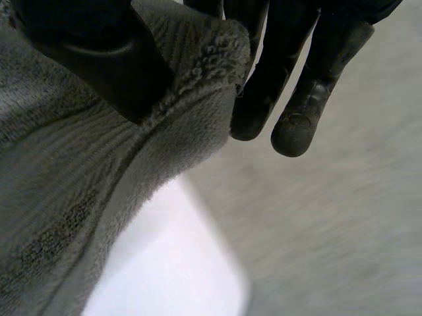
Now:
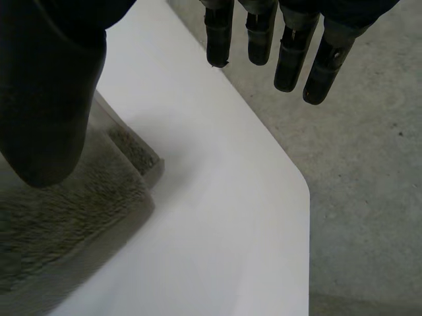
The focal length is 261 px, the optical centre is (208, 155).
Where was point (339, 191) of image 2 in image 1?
[267, 306]
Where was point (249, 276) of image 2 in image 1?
out of view
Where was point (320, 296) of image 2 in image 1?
out of view
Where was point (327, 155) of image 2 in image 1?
[257, 269]
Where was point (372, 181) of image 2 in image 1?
[296, 300]
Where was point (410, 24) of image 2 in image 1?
[320, 173]
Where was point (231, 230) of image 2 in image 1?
out of view
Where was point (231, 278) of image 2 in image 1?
out of view
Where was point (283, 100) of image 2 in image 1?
[221, 213]
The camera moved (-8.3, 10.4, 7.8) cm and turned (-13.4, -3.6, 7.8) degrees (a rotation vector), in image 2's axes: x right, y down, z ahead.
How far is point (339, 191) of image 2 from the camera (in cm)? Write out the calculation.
Match in image 1: (267, 306)
Lens distortion: small
Corrected for the turn = (267, 306) rotated by (13.4, 3.6, -7.8) degrees = (293, 226)
Shift in x = 293 - 339 = -46 px
Pixels from centre = 293 - 208 = 85 px
Depth = (focal length × move right - pixels from centre × move ahead) / shift = (261 × (-8.3) - 85 × 7.8) / (-46) = (-2166.3 - 663) / (-46) = -2829.3 / (-46) = 61.5 cm
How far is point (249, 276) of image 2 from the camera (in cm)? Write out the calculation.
Match in image 1: out of view, so can't triangulate
Estimated depth ≈ 27.8 cm
